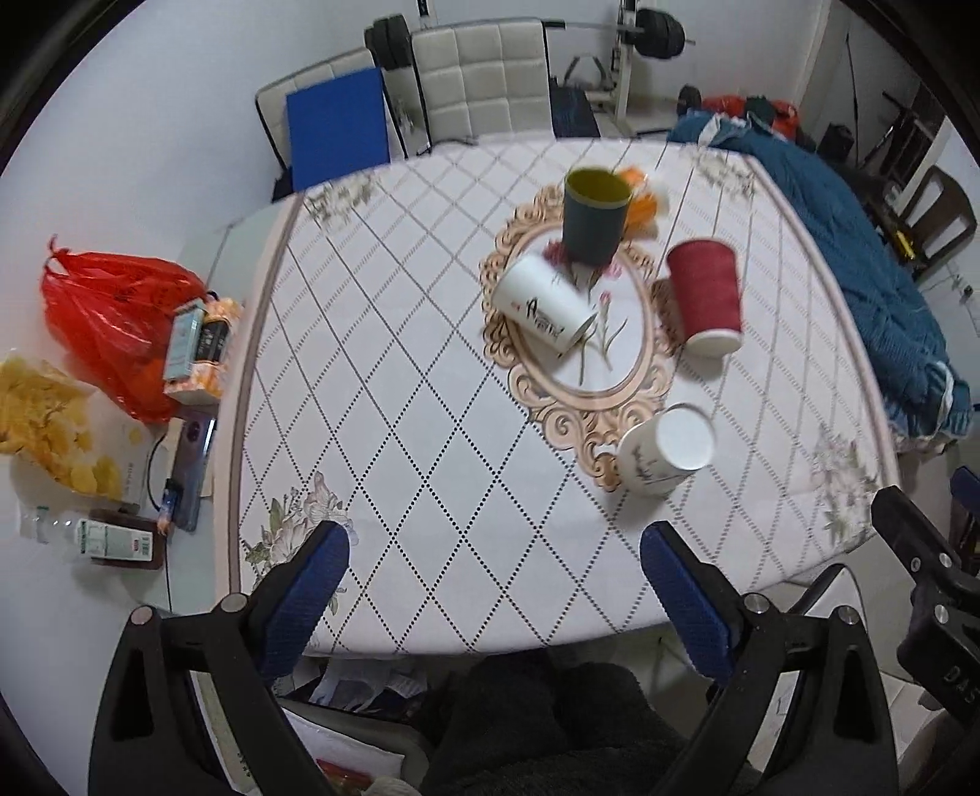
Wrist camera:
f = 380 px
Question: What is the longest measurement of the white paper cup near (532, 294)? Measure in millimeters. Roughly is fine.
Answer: 93 mm

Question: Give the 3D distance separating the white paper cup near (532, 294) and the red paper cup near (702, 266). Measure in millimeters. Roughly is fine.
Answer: 180 mm

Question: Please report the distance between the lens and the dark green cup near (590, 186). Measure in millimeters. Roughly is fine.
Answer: 337 mm

